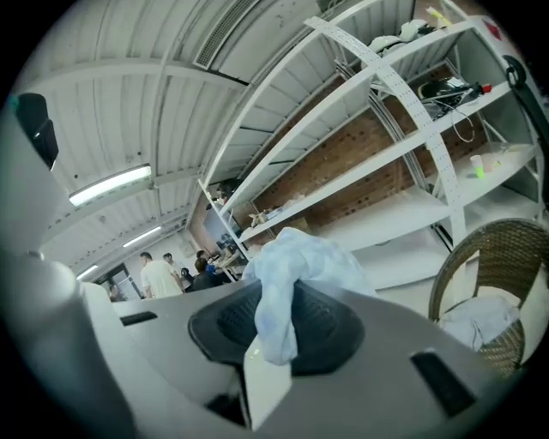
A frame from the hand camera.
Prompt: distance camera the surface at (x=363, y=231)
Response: It's about 87 cm away.

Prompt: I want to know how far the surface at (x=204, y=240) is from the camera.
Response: Estimated at 420 cm.

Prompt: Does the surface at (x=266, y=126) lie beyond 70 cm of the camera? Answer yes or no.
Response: yes

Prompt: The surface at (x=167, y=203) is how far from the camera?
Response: Roughly 297 cm from the viewpoint.

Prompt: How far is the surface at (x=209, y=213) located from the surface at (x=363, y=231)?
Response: The distance is about 228 cm.

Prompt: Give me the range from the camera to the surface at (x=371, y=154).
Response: Close to 102 cm.

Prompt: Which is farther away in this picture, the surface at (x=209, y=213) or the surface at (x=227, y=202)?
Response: The surface at (x=209, y=213).

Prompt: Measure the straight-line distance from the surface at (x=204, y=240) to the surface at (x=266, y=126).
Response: Straight line: 430 cm.

